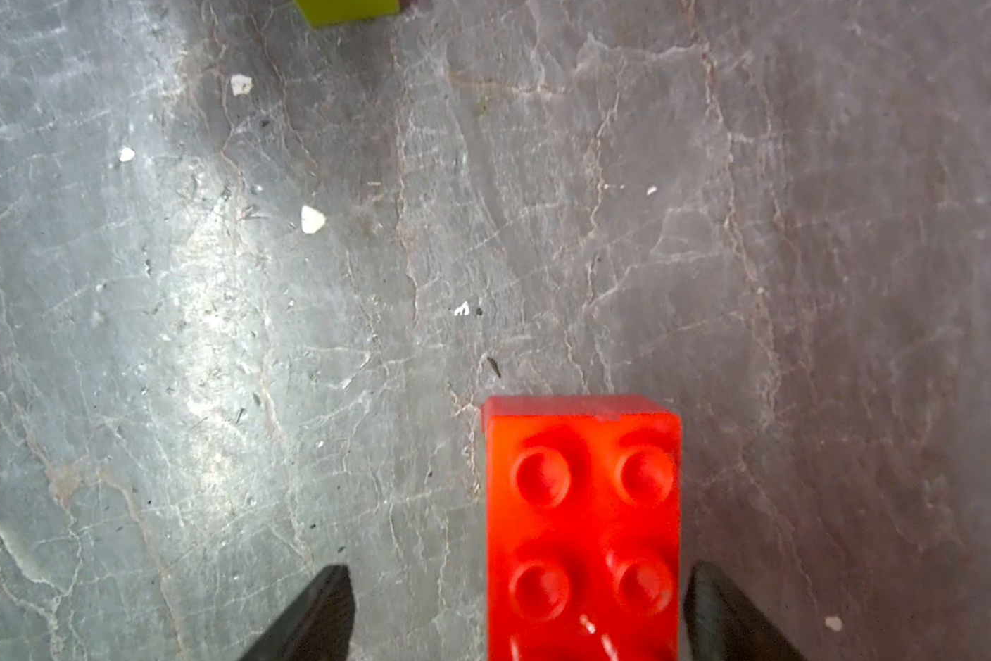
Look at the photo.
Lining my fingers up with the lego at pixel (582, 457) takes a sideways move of 11mm right.
